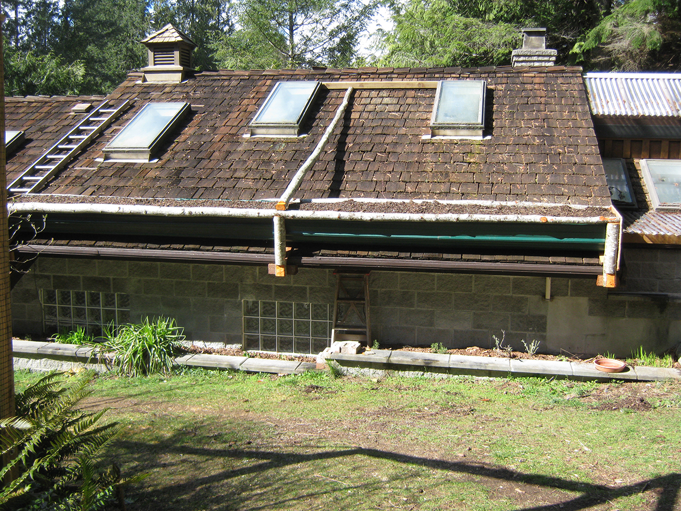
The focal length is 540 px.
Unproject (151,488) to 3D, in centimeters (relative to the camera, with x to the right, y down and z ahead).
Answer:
(-153, 189, 441)

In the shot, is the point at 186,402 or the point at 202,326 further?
the point at 202,326

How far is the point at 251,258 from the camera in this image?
7316 mm

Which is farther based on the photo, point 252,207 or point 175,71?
point 175,71

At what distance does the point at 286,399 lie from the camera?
652 cm

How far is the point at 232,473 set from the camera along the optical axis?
462 cm

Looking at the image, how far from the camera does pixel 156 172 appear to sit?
27.6ft

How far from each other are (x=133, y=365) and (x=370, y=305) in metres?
3.42

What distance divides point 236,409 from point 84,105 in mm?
7968

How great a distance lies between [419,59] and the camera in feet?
66.3

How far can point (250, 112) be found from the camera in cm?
949

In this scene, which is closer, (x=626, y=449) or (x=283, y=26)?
(x=626, y=449)

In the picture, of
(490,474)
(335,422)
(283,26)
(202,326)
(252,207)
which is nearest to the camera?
(490,474)

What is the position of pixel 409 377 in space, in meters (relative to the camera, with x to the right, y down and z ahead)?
(0.91, 1.61, 7.18)

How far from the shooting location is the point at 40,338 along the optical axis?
9.03 metres

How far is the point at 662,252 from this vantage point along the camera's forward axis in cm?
744

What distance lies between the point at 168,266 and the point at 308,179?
8.63 ft

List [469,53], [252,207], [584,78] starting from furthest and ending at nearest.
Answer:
[469,53] → [584,78] → [252,207]

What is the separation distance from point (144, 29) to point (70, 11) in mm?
5013

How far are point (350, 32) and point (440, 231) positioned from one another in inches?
1010

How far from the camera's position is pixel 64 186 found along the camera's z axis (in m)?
8.29

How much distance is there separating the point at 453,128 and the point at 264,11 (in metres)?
23.2

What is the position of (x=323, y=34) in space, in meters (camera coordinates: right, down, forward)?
(-0.94, -11.96, 29.52)
